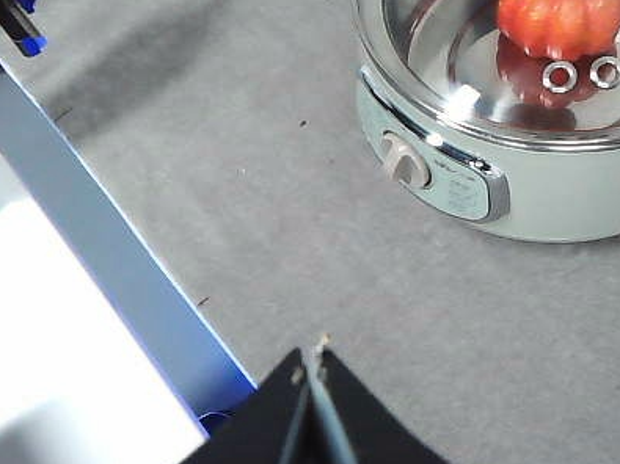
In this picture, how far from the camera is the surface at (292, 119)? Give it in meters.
0.555 meters

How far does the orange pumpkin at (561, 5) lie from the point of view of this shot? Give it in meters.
0.421 meters

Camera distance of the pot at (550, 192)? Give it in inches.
15.2 inches

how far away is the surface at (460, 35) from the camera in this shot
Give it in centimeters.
51.5 centimeters

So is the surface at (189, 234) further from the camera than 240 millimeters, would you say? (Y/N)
Y

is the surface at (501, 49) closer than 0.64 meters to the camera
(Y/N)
Y

